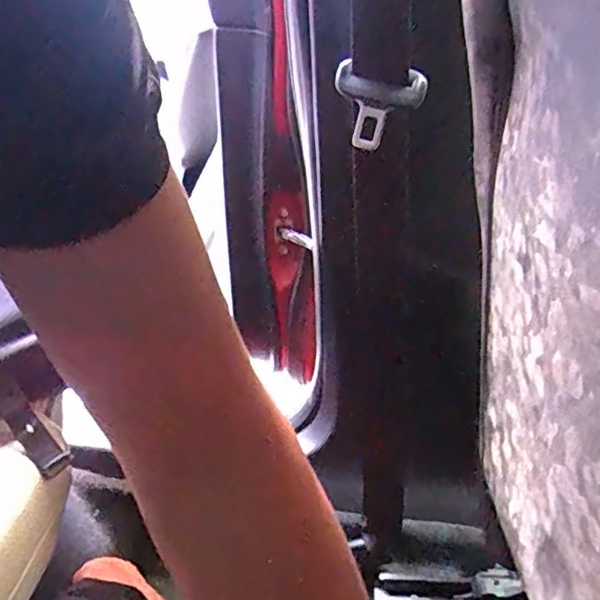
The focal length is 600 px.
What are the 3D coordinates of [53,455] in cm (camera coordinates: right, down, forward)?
(-18.5, 11.7, 45.0)

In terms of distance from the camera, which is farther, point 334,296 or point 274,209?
point 274,209

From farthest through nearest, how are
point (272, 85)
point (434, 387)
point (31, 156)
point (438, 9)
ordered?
1. point (272, 85)
2. point (434, 387)
3. point (438, 9)
4. point (31, 156)

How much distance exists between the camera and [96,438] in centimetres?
71.6

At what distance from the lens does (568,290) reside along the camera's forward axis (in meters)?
0.312

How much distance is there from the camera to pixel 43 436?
1.484 ft

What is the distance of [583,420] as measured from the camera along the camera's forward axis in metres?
0.304

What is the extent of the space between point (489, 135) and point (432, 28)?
0.323 ft

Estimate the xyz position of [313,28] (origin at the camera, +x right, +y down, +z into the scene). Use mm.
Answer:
(13, -250, 551)

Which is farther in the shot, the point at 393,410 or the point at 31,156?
the point at 393,410

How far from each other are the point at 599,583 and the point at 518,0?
1.085 ft

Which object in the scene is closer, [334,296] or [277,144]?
[334,296]

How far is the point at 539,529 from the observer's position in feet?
1.239

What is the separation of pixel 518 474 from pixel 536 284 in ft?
0.465

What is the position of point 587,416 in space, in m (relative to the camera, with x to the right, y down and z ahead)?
(0.143, 0.058, 0.298)

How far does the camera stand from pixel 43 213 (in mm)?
220

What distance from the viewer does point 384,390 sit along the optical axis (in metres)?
0.695

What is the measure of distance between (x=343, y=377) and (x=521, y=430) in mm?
321

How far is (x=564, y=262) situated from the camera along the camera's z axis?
31.0 cm

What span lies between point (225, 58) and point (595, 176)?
0.582 metres

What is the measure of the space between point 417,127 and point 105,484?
0.531 metres

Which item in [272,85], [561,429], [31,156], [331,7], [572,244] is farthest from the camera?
[272,85]

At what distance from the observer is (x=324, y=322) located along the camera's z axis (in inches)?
27.13
